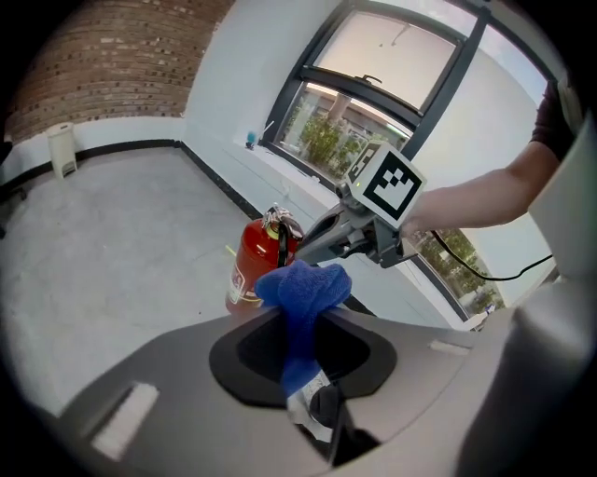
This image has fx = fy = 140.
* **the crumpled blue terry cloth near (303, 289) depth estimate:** 90 millimeters.
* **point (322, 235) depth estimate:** 178 millimeters.
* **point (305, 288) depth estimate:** 91 millimeters.
